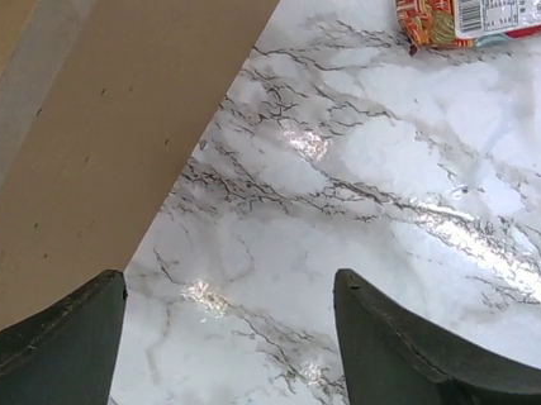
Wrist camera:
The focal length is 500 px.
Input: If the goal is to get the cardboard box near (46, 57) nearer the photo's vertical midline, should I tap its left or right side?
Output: left
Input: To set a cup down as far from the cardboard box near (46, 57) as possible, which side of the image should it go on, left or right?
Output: right
